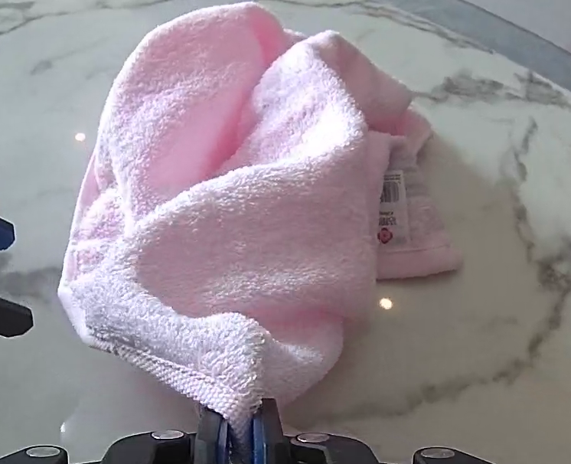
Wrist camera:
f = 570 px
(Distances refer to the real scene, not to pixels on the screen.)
The point at (18, 434) and the point at (53, 93) sit about 26.3 cm from each other.
The distance between the lens and the point at (23, 136) is 37.4 cm.
From the camera's viewpoint, the closer of the point at (53, 93) and the point at (197, 129) is the point at (197, 129).
Looking through the camera, the point at (18, 434) is about 25.0 cm away.
Out of the point at (35, 1) and the point at (461, 344), the one further from the camera is the point at (35, 1).
The point at (261, 91) is at a depth of 31.1 cm.
The segment joining the point at (197, 129) and the point at (35, 1) has a length of 32.4 cm.
